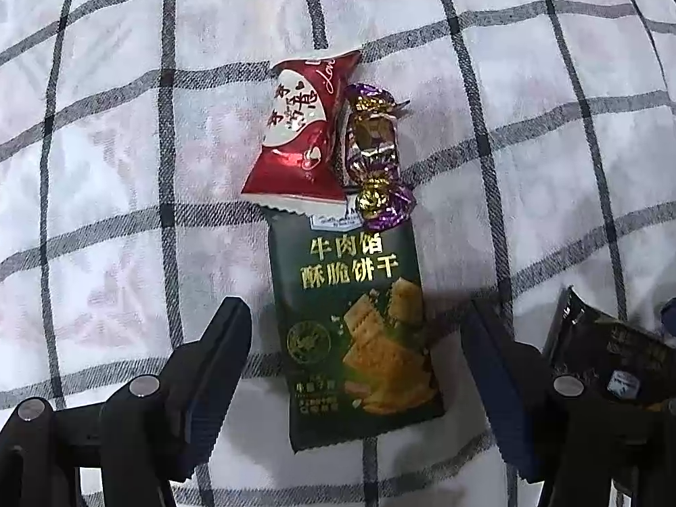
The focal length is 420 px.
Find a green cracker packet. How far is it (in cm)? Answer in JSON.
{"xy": [347, 284], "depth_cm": 12.7}
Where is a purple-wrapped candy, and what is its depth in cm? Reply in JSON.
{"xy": [385, 199], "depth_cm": 12.8}
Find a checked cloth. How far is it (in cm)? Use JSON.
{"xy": [606, 132], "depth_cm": 16.0}
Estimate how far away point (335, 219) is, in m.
0.129
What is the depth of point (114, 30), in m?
0.147
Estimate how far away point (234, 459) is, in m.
0.123
